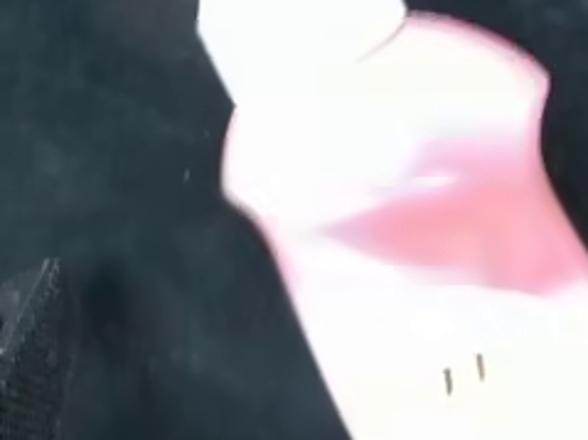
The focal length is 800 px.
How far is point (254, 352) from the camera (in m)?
0.156
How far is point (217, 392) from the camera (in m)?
0.159
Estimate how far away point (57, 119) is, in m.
0.131
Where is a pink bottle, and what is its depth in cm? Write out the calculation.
Position in the image: (426, 328)
Endpoints: (278, 268), (546, 177)
Size in pixels = √((546 - 278)² + (268 - 177)²) = 283 px
True size ≈ 4.4 cm
Distance = focal length × true size / size in pixels = 800 × 4.4 / 283 = 12.4 cm
